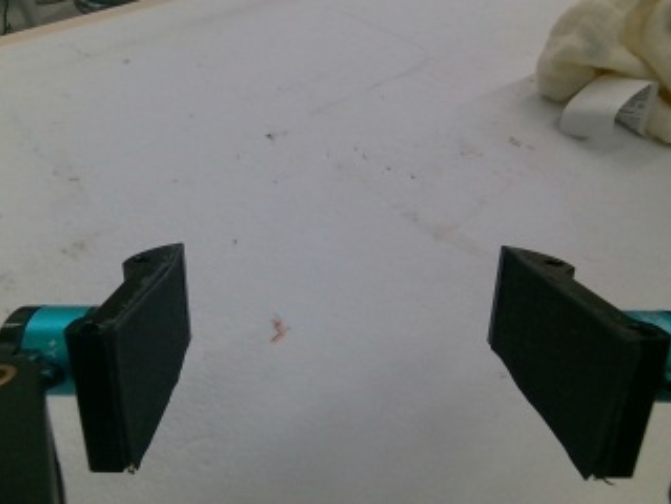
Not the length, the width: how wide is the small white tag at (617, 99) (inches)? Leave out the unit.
2.0
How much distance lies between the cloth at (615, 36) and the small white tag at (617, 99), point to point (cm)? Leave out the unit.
3.8
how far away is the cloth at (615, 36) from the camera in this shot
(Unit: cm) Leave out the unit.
26.8
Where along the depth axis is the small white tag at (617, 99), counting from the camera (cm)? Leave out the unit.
26.7
